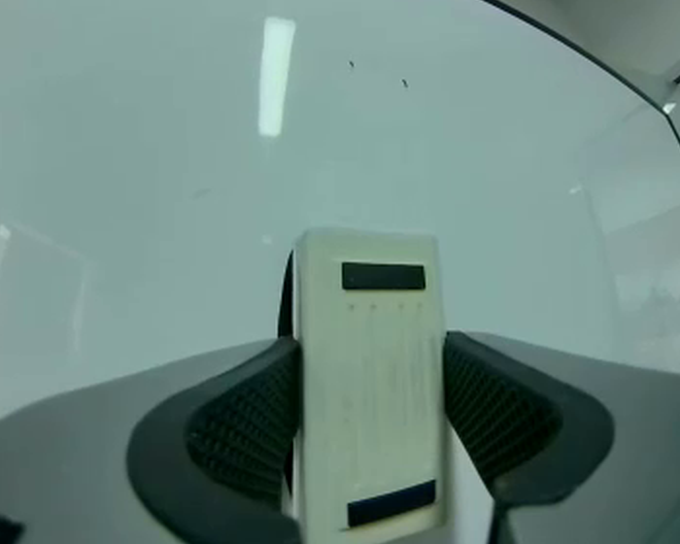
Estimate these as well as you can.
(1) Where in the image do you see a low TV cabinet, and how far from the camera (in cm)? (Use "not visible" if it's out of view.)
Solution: not visible
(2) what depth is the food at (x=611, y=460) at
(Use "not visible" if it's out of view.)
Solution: not visible
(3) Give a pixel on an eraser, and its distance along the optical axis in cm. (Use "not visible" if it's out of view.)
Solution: (x=368, y=387), 9.7 cm
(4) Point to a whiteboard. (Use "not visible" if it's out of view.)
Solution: (x=129, y=214)
